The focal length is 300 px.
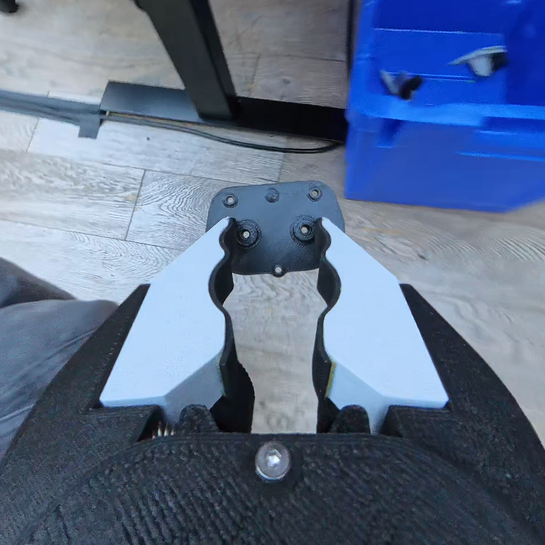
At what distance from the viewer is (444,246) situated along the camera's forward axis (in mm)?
590

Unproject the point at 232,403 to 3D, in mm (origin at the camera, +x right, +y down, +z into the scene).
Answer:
(-46, 147, 363)

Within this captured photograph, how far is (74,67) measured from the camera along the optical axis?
71.7cm

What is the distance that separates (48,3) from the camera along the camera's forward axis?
75.1 centimetres

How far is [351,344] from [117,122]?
809mm

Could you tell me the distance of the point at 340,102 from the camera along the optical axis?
644 millimetres

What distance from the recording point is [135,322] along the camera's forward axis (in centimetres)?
8.3

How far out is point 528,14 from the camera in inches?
22.12

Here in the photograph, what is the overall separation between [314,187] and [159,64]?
771 millimetres

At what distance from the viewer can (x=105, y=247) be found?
0.650m

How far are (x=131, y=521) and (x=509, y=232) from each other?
72.9 cm

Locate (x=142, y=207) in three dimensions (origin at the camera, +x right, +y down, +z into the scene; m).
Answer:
(-0.281, -0.146, 0.653)

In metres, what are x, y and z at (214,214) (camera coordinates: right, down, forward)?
(-0.029, -0.030, 0.153)

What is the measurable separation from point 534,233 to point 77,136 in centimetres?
99.7

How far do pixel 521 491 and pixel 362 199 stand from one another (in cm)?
59.6

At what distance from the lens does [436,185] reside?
18.37 inches

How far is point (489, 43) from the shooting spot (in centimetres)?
62.2

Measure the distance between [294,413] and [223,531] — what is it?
576mm
